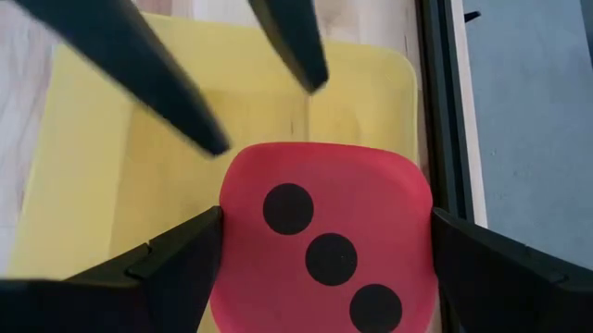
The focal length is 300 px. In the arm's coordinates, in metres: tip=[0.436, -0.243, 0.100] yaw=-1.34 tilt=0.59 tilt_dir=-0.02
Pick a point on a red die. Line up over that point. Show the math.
Red die: at (324, 250)
Going straight down, the gripper lands at: (327, 218)
Error right in the image ≈ -0.003 m
Error up in the image ≈ -0.011 m
Image right, in the arm's axes = (cos(yaw), sin(yaw)) = (cos(-1.34), sin(-1.34)) = (0.229, -0.973)
Image up, in the arm's axes = (-sin(yaw), cos(yaw)) = (0.973, 0.229)
Move = error right × image right + error up × image up = -0.003 × (0.229, -0.973) + (-0.011) × (0.973, 0.229) = (-0.011, 0.000) m
New position = tip + move = (0.436, -0.243) + (-0.011, 0.000) = (0.425, -0.243) m
Length of the move = √((-0.011)² + 0.000²) = 0.011 m
Already lined up (within 0.02 m)? 0.011 < 0.02, so yes
